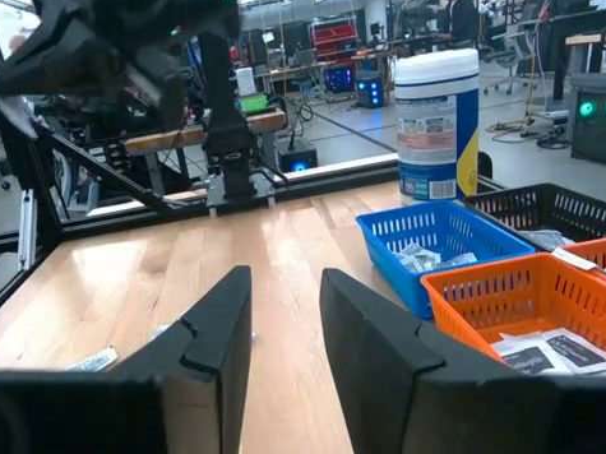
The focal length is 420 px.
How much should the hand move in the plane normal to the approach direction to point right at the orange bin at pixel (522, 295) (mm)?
Right 231 mm; down 129 mm

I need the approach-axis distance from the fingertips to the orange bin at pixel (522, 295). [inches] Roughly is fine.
9 in

